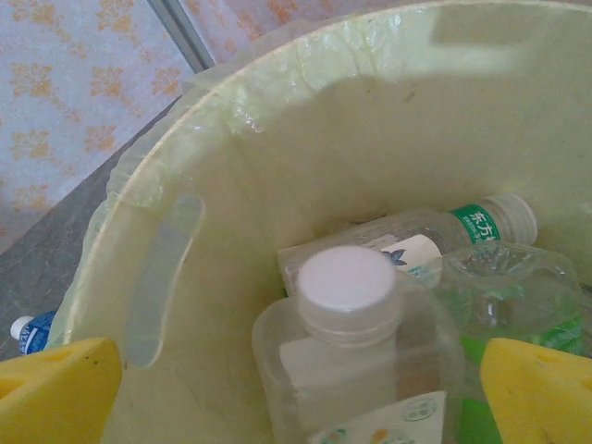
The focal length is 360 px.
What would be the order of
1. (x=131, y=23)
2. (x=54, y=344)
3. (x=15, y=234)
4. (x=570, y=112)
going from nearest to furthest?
1. (x=54, y=344)
2. (x=570, y=112)
3. (x=131, y=23)
4. (x=15, y=234)

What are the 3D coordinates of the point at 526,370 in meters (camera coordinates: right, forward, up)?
(0.049, 0.077, -0.032)

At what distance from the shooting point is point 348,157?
23.6 cm

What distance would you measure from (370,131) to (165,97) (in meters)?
0.507

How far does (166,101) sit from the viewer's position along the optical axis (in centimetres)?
62.6

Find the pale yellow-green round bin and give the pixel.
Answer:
(277, 166)

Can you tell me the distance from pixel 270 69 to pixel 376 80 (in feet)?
0.190

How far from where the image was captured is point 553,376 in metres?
0.070

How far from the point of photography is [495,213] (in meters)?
0.227

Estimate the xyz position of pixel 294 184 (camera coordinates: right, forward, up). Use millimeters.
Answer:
(-3, 237, 22)

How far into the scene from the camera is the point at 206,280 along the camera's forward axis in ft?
0.693

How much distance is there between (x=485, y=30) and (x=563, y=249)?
14.4 cm

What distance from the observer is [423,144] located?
228mm

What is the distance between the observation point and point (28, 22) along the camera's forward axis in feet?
1.448

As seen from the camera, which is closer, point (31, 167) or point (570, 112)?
point (570, 112)

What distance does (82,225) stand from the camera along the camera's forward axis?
0.562m

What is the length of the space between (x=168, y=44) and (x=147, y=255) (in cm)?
51.7

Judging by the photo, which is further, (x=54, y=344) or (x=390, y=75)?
(x=390, y=75)
